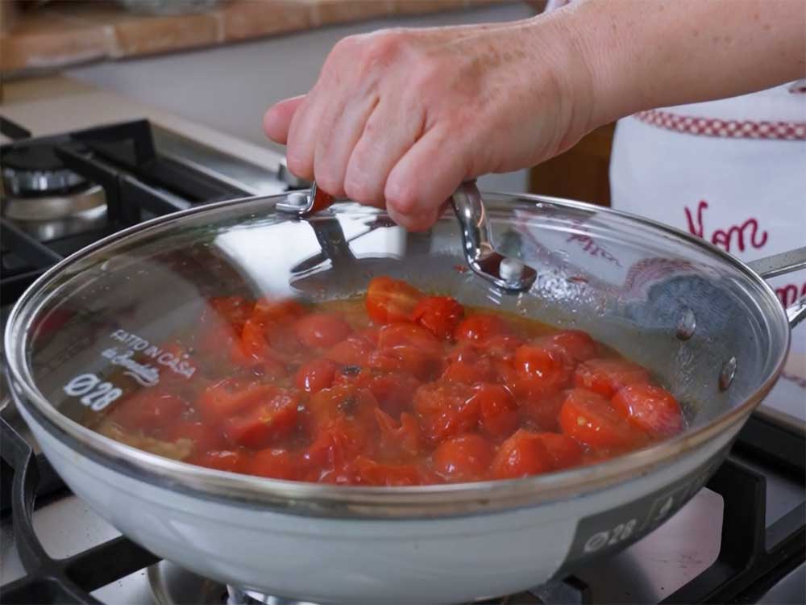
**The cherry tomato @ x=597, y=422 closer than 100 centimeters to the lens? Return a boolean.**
true

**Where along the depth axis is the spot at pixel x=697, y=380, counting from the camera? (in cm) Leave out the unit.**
63.4

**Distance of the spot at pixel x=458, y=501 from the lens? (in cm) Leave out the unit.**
48.4

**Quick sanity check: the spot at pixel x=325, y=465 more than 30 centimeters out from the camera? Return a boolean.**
true

